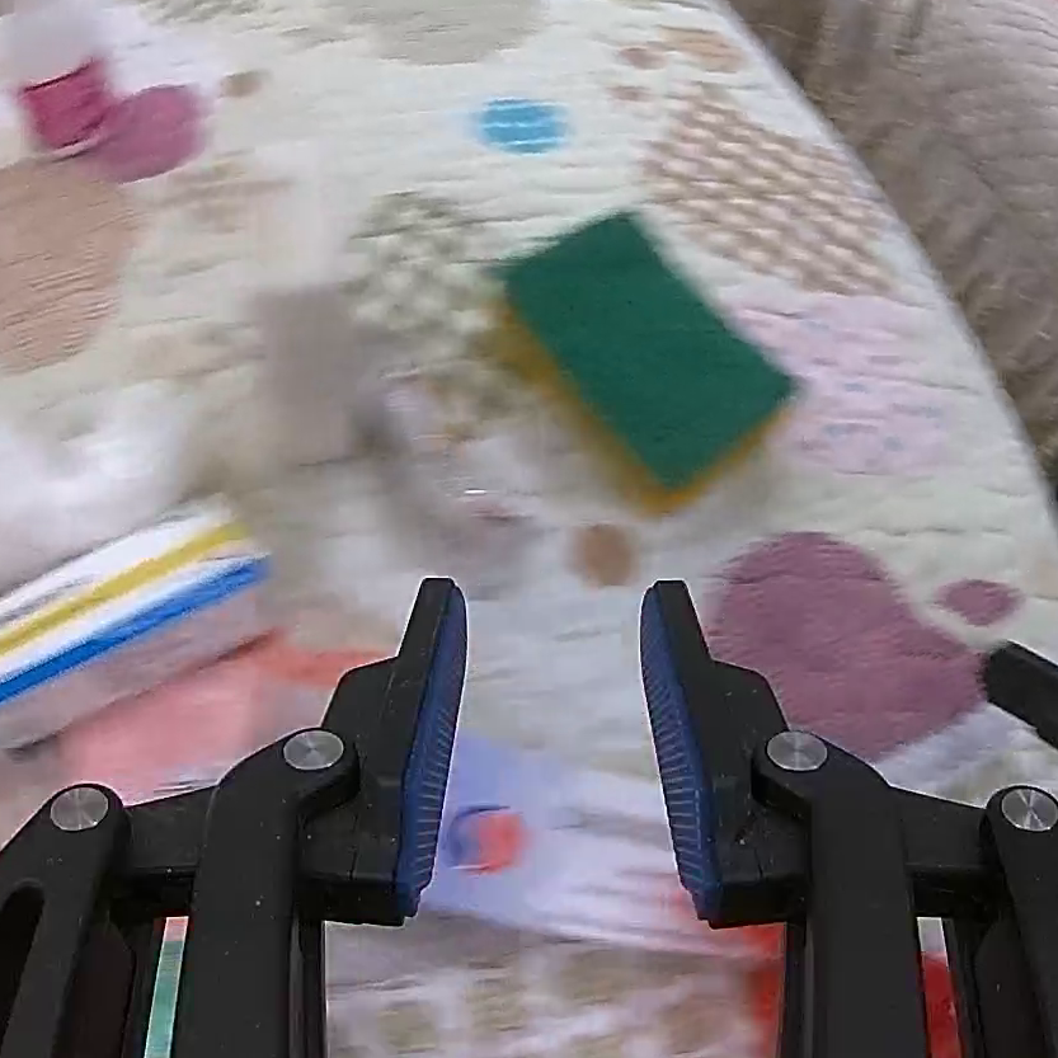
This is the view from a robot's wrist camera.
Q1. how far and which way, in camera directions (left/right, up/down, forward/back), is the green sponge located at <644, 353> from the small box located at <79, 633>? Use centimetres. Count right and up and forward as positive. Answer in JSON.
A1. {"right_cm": 15.0, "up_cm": 7.6, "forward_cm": 8.7}

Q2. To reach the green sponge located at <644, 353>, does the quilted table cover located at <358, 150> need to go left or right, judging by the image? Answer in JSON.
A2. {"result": "right"}

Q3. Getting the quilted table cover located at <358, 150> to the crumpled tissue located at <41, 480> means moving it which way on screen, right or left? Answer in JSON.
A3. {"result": "left"}

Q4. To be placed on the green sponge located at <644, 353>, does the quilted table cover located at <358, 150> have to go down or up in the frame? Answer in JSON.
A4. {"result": "down"}

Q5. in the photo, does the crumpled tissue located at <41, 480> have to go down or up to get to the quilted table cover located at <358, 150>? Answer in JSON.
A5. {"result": "up"}

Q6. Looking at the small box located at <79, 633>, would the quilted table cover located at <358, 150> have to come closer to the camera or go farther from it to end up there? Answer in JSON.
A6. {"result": "closer"}

